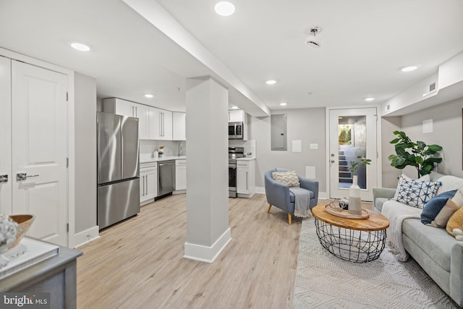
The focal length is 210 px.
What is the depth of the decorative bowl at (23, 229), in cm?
81.1
